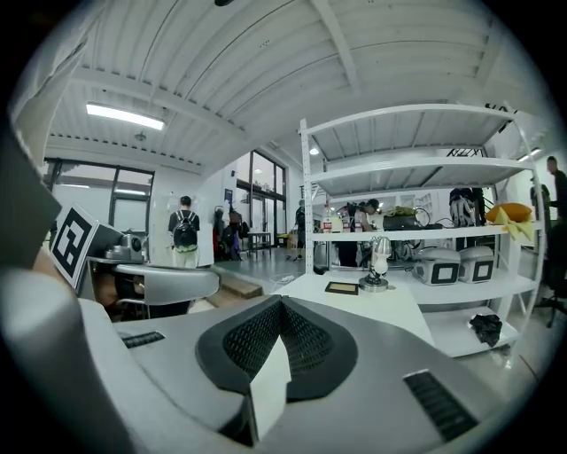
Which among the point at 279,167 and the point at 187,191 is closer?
the point at 187,191

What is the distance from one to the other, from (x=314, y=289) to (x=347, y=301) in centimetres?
18.1

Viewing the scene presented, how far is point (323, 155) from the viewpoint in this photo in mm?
1253

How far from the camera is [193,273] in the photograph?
111mm

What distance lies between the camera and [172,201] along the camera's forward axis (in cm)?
246.1

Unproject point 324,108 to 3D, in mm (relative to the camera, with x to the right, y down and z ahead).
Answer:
(525, -1559, 1373)

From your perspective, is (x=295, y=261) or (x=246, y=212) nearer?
(x=295, y=261)

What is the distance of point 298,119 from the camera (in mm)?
1586

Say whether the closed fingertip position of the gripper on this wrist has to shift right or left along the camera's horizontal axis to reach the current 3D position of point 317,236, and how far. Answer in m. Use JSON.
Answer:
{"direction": "right", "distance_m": 0.223}

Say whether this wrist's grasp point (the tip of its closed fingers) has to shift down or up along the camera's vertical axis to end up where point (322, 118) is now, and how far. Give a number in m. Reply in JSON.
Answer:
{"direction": "up", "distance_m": 1.593}

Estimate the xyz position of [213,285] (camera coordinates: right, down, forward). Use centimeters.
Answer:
(-7.1, 5.9, 12.0)

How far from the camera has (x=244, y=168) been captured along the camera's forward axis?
4685 millimetres

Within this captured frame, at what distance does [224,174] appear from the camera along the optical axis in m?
3.940

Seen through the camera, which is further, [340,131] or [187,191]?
[187,191]

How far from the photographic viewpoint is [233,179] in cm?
419.5

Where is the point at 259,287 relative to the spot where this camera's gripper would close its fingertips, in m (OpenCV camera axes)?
(-0.375, 0.850, 1.790)

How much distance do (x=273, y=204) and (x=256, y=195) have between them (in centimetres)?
92.7

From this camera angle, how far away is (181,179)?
285.8 cm

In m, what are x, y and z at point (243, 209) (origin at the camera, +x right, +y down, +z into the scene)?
(-1.480, -0.643, 4.648)

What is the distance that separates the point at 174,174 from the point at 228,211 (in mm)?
1750

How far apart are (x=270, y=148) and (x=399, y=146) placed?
5.029 m

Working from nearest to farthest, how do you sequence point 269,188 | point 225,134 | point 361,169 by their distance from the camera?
point 361,169 < point 225,134 < point 269,188

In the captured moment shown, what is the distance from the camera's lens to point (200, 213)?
3.009 metres

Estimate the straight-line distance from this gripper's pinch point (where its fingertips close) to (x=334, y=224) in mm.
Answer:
966

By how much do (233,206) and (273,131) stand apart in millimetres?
3001

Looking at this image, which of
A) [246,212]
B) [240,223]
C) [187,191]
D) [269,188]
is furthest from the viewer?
[269,188]

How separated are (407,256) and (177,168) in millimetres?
5784
